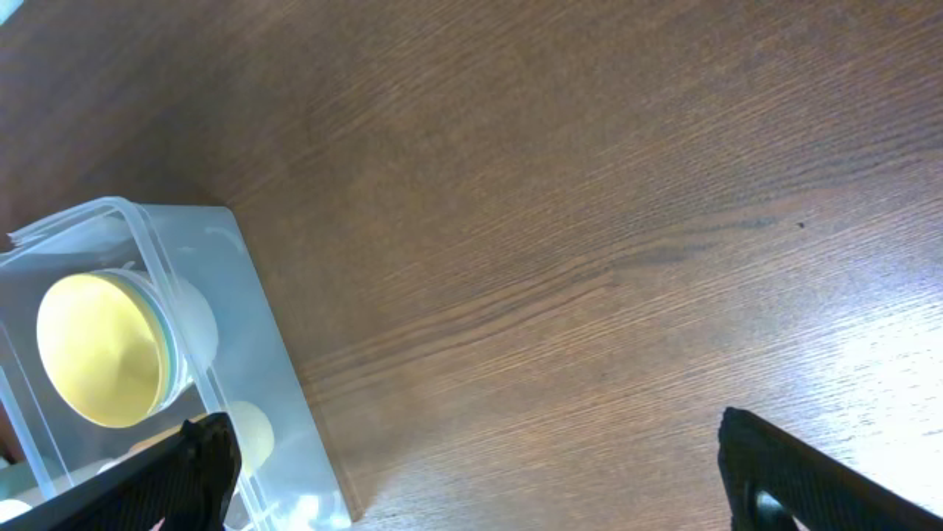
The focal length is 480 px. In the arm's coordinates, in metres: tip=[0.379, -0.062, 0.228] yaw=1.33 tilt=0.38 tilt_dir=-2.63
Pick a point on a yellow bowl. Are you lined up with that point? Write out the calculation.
Yellow bowl: pixel (99, 332)
Spot straight below the gripper: (562, 265)
Gap right in the picture ≈ -0.335 m
Gap up in the picture ≈ -0.058 m
Picture right, in the arm's axes = (cos(yaw), sin(yaw)) = (cos(1.33), sin(1.33)) = (0.238, 0.971)
Picture up, in the arm's axes = (-sin(yaw), cos(yaw)) = (-0.971, 0.238)
Move = gap right × picture right + gap up × picture up = -0.335 × (0.238, 0.971) + (-0.058) × (-0.971, 0.238) = (-0.023, -0.339) m
Target = tip + move = (0.379, -0.062) + (-0.023, -0.339) = (0.356, -0.401) m
Length of the move = √((-0.023)² + (-0.339)²) = 0.340 m
Lined up (within 0.02 m)? 0.340 ≥ 0.02, so no
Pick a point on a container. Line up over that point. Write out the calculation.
Container: pixel (171, 248)
Spot straight below the gripper: (562, 265)
Gap right in the picture ≈ -0.245 m
Gap up in the picture ≈ 0.011 m
Picture right, in the arm's axes = (cos(yaw), sin(yaw)) = (cos(1.33), sin(1.33)) = (0.238, 0.971)
Picture up, in the arm's axes = (-sin(yaw), cos(yaw)) = (-0.971, 0.238)
Move = gap right × picture right + gap up × picture up = -0.245 × (0.238, 0.971) + 0.011 × (-0.971, 0.238) = (-0.069, -0.235) m
Target = tip + move = (0.379, -0.062) + (-0.069, -0.235) = (0.310, -0.297) m
Length of the move = √((-0.069)² + (-0.235)²) = 0.245 m
Lined up already (within 0.02 m)? 0.245 ≥ 0.02, so no
